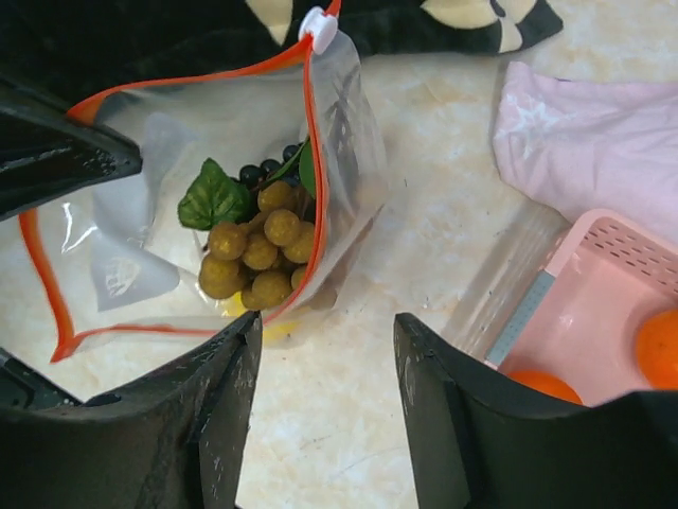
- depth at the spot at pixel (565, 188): 36 centimetres
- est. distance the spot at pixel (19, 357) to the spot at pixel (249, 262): 37 centimetres
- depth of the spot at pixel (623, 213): 33 centimetres
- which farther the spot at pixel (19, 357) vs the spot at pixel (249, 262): the spot at pixel (19, 357)
